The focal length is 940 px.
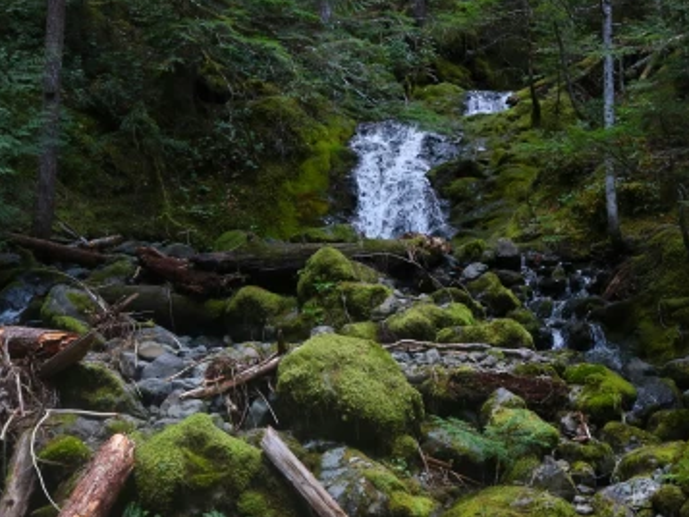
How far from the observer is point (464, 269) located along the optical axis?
14.7m

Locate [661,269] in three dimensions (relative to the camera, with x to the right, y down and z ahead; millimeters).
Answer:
(4700, 167, 13824)

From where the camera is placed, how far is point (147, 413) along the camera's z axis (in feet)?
29.4

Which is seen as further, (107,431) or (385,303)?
(385,303)

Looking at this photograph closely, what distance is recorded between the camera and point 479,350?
11.0m

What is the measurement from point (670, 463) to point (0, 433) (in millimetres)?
6021

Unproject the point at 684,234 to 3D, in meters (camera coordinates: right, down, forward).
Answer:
(4.91, -0.34, 13.48)

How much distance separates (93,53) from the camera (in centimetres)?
1644

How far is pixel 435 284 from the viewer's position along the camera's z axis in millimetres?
14023

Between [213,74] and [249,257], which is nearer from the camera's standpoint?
[249,257]

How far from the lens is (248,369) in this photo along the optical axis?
935 centimetres

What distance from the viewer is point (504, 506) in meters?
7.55

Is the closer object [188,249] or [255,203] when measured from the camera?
[188,249]

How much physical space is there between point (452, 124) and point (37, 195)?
993 centimetres

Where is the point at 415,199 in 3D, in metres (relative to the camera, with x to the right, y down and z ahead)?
(1.38, -1.10, 18.16)

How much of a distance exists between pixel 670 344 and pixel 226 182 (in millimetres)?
8330

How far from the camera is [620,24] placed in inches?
695

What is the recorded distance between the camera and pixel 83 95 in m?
16.1

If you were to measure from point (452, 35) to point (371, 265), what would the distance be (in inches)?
508

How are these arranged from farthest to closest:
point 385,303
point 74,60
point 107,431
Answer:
1. point 74,60
2. point 385,303
3. point 107,431

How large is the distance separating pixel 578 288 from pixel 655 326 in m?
1.75

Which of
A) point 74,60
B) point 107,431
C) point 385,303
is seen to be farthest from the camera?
point 74,60

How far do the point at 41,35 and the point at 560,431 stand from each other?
1097 cm
